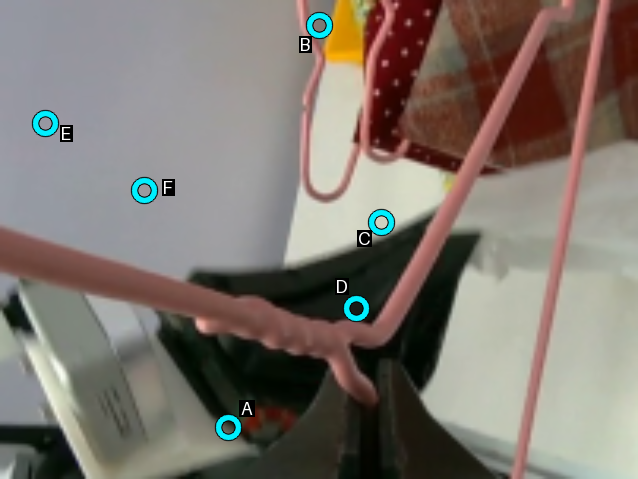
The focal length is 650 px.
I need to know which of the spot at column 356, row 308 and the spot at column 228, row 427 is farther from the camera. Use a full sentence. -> Out of the spot at column 356, row 308 and the spot at column 228, row 427, the one further from the camera is the spot at column 356, row 308.
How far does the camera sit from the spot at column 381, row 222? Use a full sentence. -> By my estimate, the spot at column 381, row 222 is 861 mm from the camera.
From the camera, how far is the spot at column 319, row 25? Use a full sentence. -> The camera sees the spot at column 319, row 25 at a depth of 1083 mm.
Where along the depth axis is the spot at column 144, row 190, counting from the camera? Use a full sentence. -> The range from the camera to the spot at column 144, row 190 is 935 mm.
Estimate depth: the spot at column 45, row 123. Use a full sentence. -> Along the camera's viewing axis, the spot at column 45, row 123 is 857 mm out.
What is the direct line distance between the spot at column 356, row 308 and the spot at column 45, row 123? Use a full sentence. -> distance from the spot at column 356, row 308 to the spot at column 45, row 123 is roughly 725 mm
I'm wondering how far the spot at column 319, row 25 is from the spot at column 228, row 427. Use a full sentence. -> From the spot at column 228, row 427 to the spot at column 319, row 25 it is 961 mm.
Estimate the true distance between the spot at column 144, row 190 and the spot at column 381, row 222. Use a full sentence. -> From the spot at column 144, row 190 to the spot at column 381, row 222 it is 336 mm.
